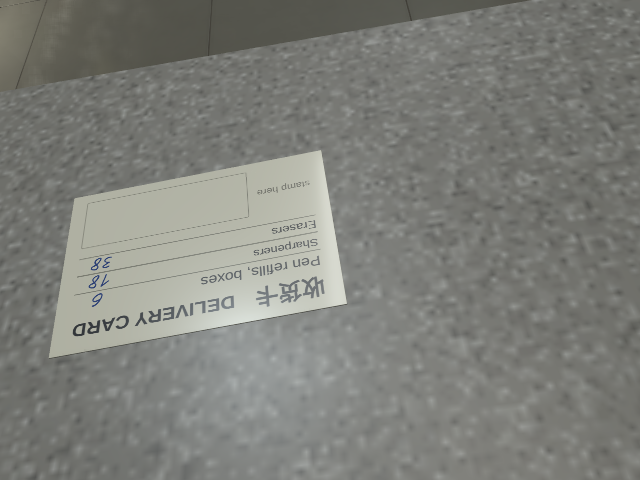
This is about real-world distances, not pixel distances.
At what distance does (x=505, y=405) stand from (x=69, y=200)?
22.8cm

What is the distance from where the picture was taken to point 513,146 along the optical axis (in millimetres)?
287

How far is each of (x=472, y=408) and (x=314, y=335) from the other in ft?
0.217

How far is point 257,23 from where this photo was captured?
1.879 metres

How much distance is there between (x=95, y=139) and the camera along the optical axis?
336 mm

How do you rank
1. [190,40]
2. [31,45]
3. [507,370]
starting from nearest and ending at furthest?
[507,370] < [190,40] < [31,45]

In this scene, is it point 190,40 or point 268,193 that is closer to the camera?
point 268,193

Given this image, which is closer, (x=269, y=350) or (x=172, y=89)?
(x=269, y=350)

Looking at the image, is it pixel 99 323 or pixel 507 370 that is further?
pixel 99 323

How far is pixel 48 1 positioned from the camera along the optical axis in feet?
7.044

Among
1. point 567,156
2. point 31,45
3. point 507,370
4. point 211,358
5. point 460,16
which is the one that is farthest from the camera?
point 31,45

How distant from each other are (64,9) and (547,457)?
2.286 metres

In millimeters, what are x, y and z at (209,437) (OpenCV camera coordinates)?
(-41, 73, 227)

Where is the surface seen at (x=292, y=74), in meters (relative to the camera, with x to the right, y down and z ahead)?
(-0.015, -0.092, 0.342)

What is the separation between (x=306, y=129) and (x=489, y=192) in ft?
0.324

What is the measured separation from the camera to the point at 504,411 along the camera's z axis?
8.51 inches

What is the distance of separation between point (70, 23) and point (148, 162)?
199.4 centimetres

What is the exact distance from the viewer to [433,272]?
0.254 meters

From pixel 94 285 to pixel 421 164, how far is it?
0.160 metres

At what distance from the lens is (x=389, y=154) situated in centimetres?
29.6

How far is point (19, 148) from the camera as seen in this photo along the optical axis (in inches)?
13.42

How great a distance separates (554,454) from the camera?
0.674 ft

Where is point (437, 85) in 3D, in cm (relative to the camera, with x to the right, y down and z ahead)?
(6.1, -8.0, 31.9)
